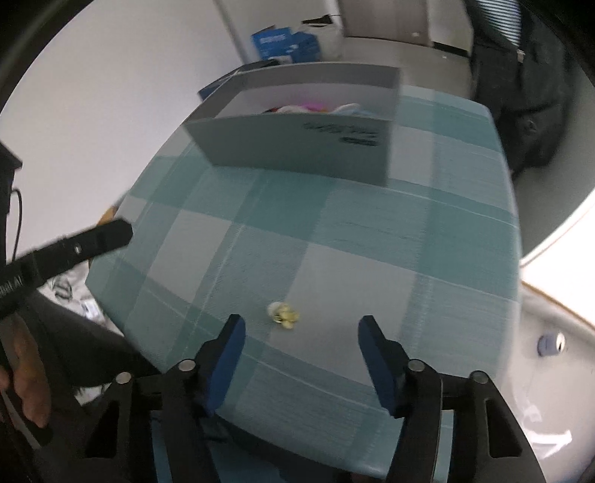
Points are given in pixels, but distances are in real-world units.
Between the point at (468, 326) and the point at (314, 94), the distance is 24.6 centimetres.
The depth of the point at (130, 313) is 17.5 centimetres.
Going straight from the point at (275, 263) to the point at (239, 364) covers 7.4 centimetres.
The point at (239, 364) sits 13.3 centimetres from the camera.
